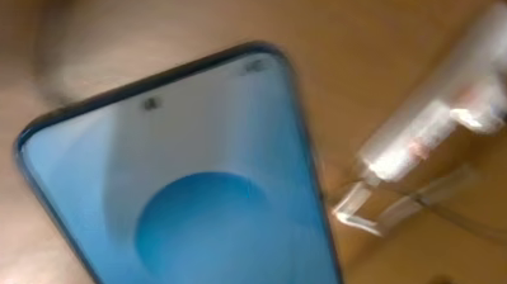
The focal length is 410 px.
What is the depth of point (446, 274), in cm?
79.8
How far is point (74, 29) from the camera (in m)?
0.19
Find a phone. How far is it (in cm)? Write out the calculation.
Pixel: (168, 165)
Edge pixels: (85, 266), (322, 208)
Apparent span = √((322 − 85)² + (266 − 208)²) = 244 px
Actual span ≈ 7.4 cm
Depth = focal length × actual span / apparent span = 410 × 7.4 / 244 = 12.4 cm
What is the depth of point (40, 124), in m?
0.10
